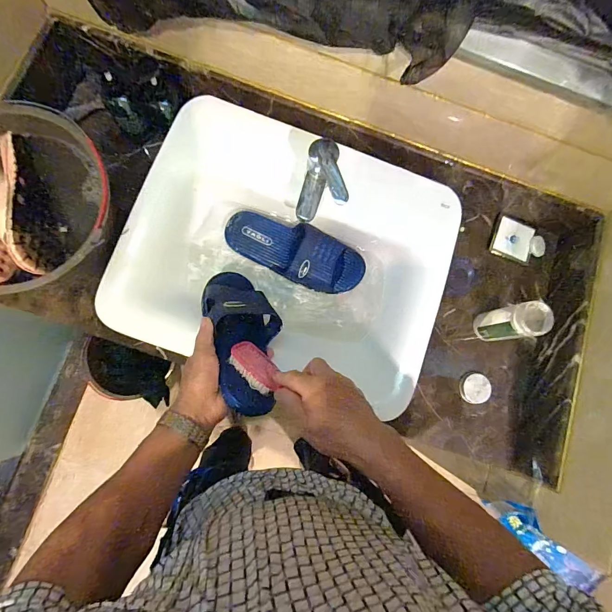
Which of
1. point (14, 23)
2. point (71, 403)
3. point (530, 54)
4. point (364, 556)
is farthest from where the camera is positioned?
point (71, 403)

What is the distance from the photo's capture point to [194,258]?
686mm

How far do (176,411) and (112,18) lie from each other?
2.103 feet

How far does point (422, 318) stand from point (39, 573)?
0.590 m

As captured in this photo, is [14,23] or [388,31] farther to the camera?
[14,23]

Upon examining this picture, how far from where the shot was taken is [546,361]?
0.705m

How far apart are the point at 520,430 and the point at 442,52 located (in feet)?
2.174

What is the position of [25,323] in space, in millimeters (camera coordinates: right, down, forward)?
(-887, 55, 1145)

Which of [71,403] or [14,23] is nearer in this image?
[14,23]

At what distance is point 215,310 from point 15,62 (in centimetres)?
62.4

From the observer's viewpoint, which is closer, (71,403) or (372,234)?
(372,234)

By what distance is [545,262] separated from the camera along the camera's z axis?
0.760m

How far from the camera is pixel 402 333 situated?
2.148 feet

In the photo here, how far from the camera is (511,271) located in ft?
2.546

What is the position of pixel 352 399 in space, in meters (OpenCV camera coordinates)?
(0.052, 0.106, 0.410)

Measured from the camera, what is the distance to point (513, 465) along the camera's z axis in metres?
0.694

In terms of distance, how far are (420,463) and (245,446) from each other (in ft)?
3.066

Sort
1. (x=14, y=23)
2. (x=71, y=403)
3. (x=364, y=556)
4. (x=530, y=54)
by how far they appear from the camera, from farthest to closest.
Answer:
(x=71, y=403)
(x=14, y=23)
(x=530, y=54)
(x=364, y=556)

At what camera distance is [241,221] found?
69.3 centimetres

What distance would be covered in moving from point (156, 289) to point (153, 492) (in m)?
0.363

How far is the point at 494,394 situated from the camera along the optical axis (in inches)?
29.32

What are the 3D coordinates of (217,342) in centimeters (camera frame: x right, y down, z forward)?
(-12.6, 5.2, 51.7)

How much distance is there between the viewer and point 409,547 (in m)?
0.313
